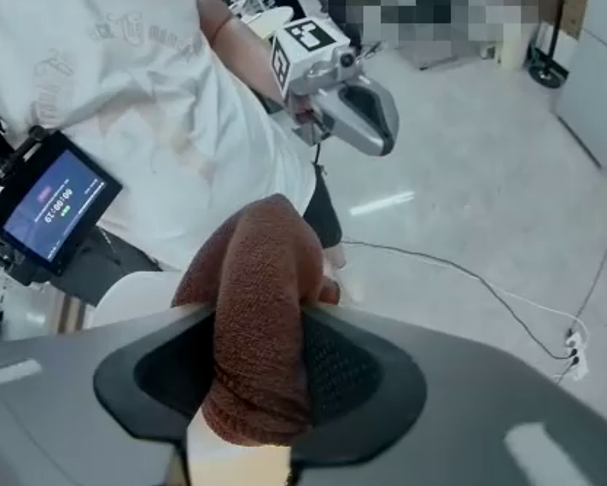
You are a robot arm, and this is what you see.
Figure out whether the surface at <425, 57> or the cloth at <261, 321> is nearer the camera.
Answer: the cloth at <261, 321>
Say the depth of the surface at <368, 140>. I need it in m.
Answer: 0.208 metres
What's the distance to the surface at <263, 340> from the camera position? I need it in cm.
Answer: 8.5 centimetres
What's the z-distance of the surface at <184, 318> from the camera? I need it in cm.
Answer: 7.8 centimetres
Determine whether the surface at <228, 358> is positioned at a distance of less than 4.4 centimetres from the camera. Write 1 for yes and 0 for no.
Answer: 0
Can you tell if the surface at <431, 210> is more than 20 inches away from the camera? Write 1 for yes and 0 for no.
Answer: 1
